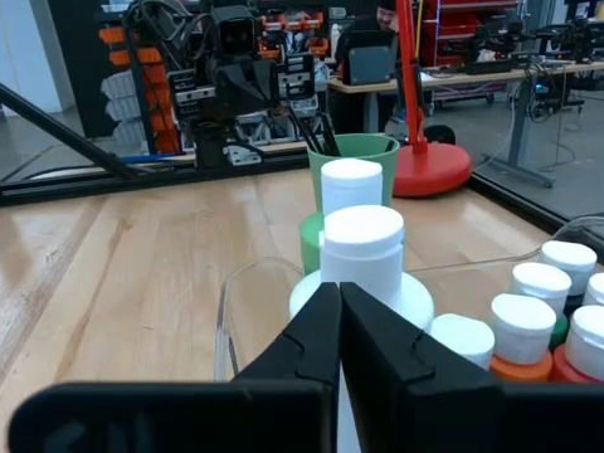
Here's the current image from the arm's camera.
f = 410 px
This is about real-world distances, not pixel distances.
range the spot at (167, 127) to the spot at (482, 194) ... 2.354 m
viewer distance to the spot at (312, 198) ... 0.594 m
straight-line distance the spot at (463, 282) to the spot at (311, 55) ... 0.323 m
extra depth of the spot at (272, 35) over the spot at (463, 282) ... 1.690 m
the spot at (167, 127) distance from viewpoint ... 2.563 m
the spot at (311, 55) z distance from camera ... 0.505 m
